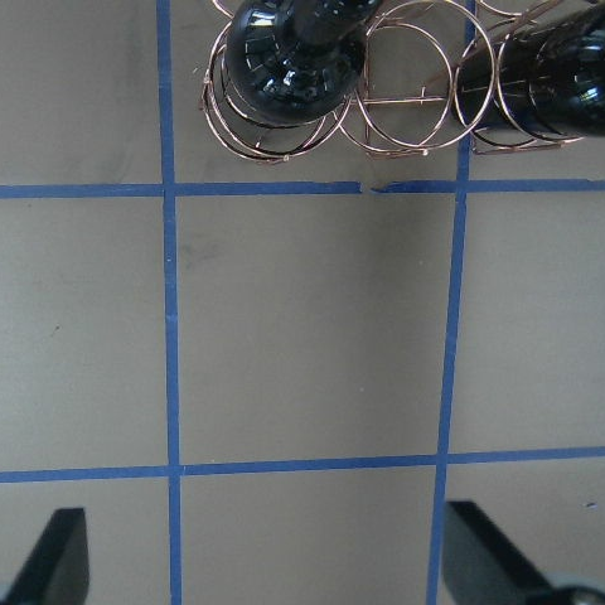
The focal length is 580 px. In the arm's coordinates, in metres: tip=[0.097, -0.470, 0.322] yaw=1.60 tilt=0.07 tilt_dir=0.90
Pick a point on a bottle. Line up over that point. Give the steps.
Bottle: pixel (294, 51)
Spot straight below the gripper: (211, 319)
Gap right in the picture ≈ 0.033 m
Gap up in the picture ≈ 0.156 m
Picture right, in the arm's axes = (cos(yaw), sin(yaw)) = (cos(1.60), sin(1.60)) = (-0.029, 1.000)
Picture up, in the arm's axes = (-sin(yaw), cos(yaw)) = (-1.000, -0.029)
Move = gap right · picture right + gap up · picture up = 0.033 · (-0.029, 1.000) + 0.156 · (-1.000, -0.029) = (-0.157, 0.028) m
Goal = tip + move = (0.097, -0.470) + (-0.157, 0.028) = (-0.060, -0.442) m
Length of the move = √((-0.157)² + 0.028²) = 0.159 m
Lined up to begin with (within 0.02 m)? 0.159 ≥ 0.02, so no
